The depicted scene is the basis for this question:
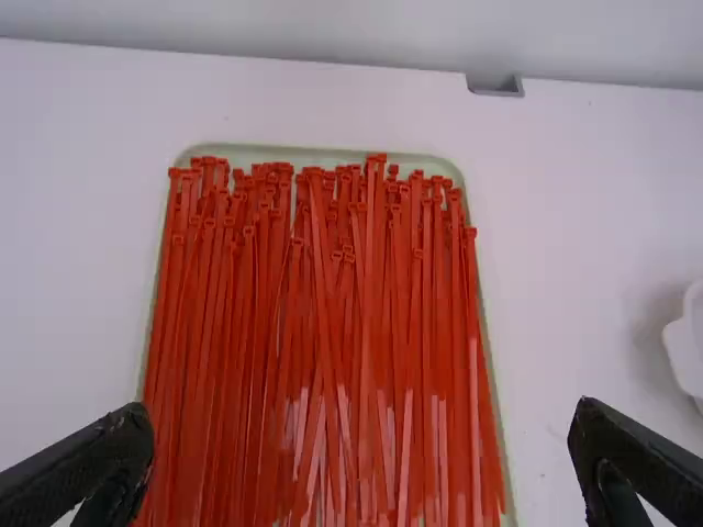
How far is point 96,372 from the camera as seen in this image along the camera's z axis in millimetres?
300

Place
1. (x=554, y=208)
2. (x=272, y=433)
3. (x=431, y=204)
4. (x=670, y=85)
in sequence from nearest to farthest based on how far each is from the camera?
(x=272, y=433), (x=431, y=204), (x=554, y=208), (x=670, y=85)

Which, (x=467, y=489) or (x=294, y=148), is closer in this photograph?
(x=467, y=489)

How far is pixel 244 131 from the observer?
1.331ft

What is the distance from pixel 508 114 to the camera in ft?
1.518

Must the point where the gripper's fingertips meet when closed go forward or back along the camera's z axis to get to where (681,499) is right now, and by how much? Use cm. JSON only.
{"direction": "back", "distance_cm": 3.2}

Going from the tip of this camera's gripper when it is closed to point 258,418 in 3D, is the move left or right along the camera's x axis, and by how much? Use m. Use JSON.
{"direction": "left", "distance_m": 0.072}

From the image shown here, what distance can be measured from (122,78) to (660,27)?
0.562 metres

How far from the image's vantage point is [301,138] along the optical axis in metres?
0.411

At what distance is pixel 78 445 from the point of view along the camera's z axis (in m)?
0.071

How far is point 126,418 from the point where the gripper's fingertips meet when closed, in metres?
0.048

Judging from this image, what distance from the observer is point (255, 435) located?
0.296 m

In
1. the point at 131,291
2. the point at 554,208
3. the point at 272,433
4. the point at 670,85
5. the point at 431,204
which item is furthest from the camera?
the point at 670,85

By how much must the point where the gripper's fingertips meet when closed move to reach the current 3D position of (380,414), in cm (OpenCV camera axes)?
(1.4, 7.2, 21.5)

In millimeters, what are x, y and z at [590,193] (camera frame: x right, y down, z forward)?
(233, -75, 433)

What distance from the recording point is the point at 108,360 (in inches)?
11.97

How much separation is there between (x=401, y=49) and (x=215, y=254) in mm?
308

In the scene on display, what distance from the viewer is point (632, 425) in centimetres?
7.7

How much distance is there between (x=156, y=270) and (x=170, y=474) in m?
0.148

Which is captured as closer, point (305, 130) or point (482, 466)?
point (482, 466)

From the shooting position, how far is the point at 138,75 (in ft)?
1.359

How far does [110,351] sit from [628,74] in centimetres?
62.0

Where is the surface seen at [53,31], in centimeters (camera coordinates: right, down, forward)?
(-31.0, -23.8, 42.8)

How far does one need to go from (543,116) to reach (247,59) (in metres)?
0.323

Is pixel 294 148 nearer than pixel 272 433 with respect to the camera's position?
No

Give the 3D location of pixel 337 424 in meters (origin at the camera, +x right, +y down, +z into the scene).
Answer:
(-0.017, 0.113, 0.307)
